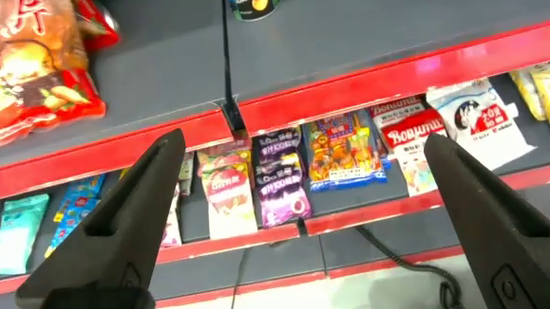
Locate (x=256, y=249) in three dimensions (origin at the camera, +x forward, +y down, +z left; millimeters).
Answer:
(1058, 322, 62)

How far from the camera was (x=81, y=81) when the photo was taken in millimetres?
385

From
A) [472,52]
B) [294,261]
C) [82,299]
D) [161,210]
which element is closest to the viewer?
[82,299]

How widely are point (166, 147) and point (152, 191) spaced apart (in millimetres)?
21

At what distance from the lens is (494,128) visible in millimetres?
637

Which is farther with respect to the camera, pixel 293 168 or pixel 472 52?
pixel 293 168

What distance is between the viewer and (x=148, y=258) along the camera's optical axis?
0.09m

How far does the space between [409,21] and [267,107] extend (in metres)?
0.17

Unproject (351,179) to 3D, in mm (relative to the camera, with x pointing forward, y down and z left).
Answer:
(665, 55, -162)

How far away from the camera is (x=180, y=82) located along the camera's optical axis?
14.84 inches

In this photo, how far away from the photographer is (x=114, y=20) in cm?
46.0

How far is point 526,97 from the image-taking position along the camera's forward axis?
677 mm

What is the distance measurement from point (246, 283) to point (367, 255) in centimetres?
39.7

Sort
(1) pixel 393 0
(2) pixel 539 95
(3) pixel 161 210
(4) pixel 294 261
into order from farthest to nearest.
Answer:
(4) pixel 294 261, (2) pixel 539 95, (1) pixel 393 0, (3) pixel 161 210

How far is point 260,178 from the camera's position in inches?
29.20

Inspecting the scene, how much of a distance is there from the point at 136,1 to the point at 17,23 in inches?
7.28

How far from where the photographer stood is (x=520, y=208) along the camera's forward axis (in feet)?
0.28

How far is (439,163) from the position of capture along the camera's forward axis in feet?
0.38

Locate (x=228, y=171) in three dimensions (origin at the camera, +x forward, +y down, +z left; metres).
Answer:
(0.742, 0.040, 0.110)

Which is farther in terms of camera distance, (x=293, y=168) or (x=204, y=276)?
(x=204, y=276)

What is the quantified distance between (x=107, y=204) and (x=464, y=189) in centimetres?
10.7

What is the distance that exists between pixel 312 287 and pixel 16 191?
0.85 meters

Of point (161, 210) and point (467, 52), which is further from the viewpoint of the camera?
point (467, 52)
